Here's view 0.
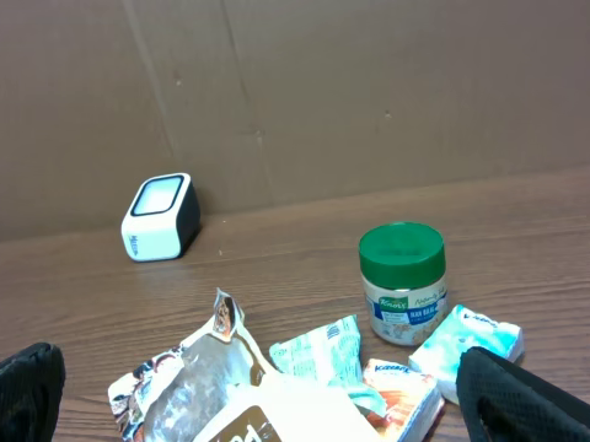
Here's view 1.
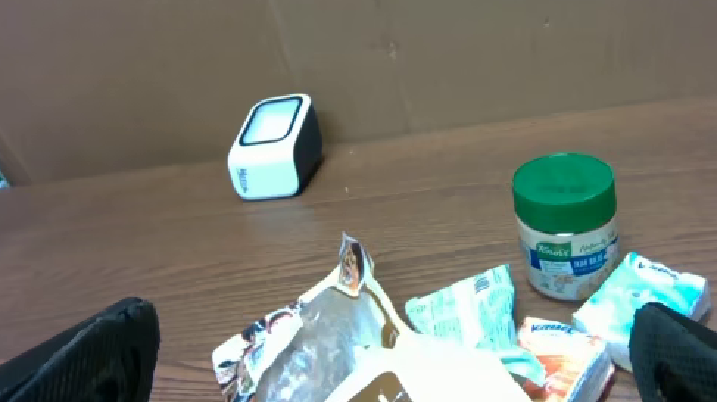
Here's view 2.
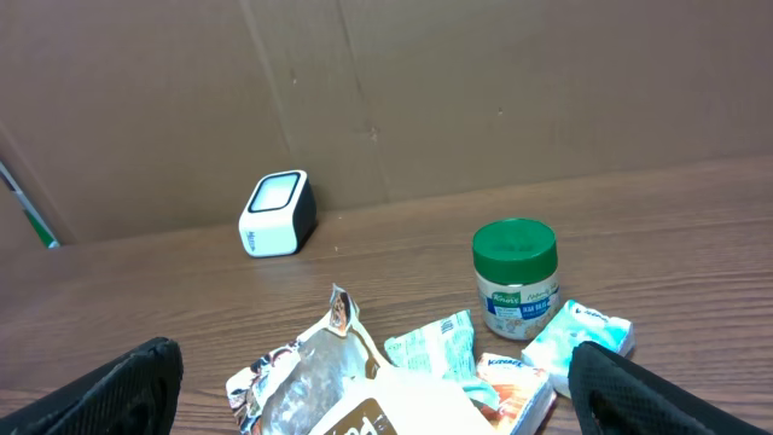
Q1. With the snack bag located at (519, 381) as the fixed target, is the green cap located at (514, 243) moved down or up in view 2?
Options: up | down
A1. down

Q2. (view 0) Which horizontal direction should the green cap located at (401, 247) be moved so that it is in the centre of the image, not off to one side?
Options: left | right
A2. left

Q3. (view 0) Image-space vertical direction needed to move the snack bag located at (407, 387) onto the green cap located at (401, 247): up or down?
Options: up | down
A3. up

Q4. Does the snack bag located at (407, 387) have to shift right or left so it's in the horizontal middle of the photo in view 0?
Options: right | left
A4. left

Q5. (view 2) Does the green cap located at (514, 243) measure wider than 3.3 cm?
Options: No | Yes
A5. Yes

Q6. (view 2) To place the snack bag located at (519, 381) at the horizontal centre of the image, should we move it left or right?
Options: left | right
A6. left

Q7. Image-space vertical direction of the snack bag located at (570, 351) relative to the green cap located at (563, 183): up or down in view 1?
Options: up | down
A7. down

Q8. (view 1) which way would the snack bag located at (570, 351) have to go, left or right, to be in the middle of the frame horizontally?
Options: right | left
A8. left

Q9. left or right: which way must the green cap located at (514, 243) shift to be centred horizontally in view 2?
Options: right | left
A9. left

